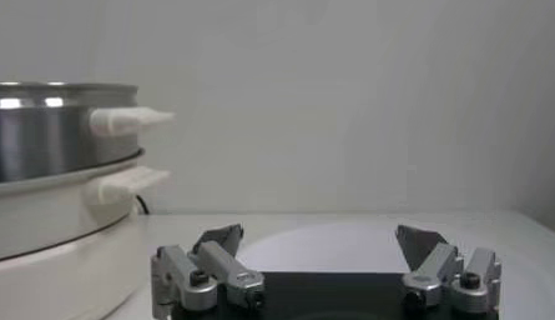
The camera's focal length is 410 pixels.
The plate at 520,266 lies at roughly 43 centimeters from the camera.
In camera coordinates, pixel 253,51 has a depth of 69 centimeters.
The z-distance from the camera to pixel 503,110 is 67 centimeters.
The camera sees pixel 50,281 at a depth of 35 centimeters.
